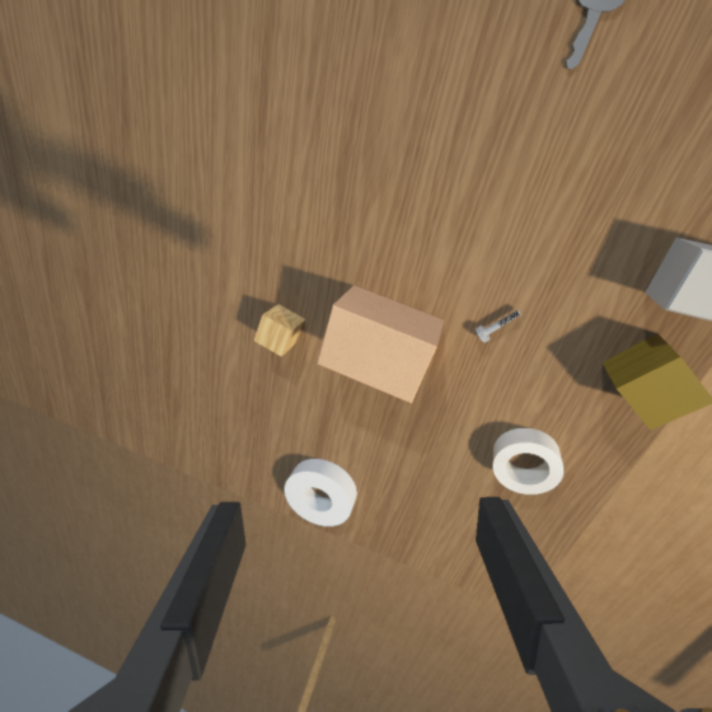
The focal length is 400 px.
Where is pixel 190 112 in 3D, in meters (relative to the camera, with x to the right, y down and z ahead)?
(-0.119, -0.175, 0.285)

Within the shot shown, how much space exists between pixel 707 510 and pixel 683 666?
0.835 metres

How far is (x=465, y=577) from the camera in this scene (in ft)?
1.339

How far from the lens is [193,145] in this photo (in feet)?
0.966

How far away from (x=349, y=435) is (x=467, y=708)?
8.748 ft

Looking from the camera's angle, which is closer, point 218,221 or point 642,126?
point 642,126

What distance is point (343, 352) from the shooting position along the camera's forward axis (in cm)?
27.6

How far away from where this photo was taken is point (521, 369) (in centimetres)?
29.5

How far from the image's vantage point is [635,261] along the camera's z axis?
0.245 meters

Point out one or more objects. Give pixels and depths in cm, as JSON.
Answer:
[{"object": "cube", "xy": [279, 329], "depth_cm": 31.1}, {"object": "bolt", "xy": [496, 326], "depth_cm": 27.9}, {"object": "block", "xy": [656, 382], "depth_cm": 23.7}, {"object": "box", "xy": [379, 342], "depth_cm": 26.4}, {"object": "key", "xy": [590, 26], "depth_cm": 20.4}]

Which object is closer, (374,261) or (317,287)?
(374,261)

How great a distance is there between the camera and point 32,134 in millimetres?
330

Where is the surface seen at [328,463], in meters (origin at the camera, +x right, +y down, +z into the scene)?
(-0.027, 0.106, 0.391)

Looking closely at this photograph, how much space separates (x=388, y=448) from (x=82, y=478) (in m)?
2.609

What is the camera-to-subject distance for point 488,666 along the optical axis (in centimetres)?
196.2

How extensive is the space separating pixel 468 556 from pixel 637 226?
0.322 metres

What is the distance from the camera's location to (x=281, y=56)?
0.253 m

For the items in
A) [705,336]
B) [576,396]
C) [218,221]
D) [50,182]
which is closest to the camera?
[705,336]
